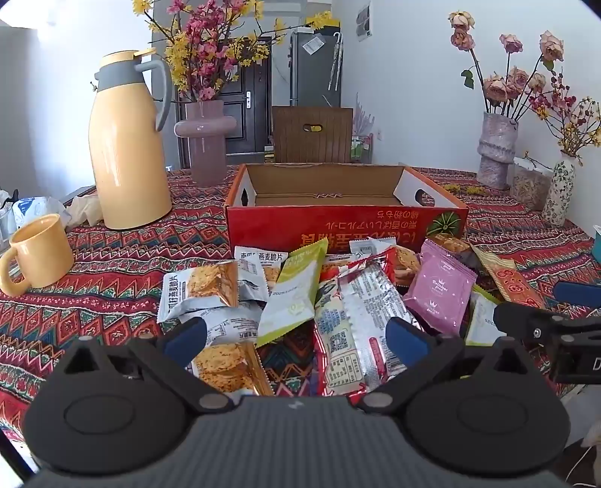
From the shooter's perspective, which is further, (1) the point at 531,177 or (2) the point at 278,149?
(2) the point at 278,149

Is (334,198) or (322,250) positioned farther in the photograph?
(334,198)

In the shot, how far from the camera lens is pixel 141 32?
1.844 metres

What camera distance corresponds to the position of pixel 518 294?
0.237m

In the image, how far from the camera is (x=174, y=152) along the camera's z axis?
120.40 inches

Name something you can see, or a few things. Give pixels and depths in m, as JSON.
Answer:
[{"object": "yellow thermos jug", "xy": [128, 150], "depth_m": 0.369}, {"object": "red cardboard box", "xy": [346, 225], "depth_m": 0.333}, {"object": "silver-and-red packet", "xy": [361, 319], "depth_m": 0.200}]

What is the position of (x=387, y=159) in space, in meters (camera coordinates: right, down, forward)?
(0.646, -0.651, 1.862)

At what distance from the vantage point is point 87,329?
223 mm

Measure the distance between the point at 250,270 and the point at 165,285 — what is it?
0.089 m

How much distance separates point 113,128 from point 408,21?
5.835 ft

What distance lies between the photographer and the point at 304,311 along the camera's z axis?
0.208m

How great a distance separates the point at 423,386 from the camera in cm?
6.0

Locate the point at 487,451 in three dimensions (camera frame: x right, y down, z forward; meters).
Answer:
(0.037, 0.039, 0.034)

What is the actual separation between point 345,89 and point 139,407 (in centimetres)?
320.6

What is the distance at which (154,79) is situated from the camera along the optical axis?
2.223 meters

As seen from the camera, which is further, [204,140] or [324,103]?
[324,103]

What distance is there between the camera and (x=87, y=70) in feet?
6.190

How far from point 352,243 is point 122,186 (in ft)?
1.216
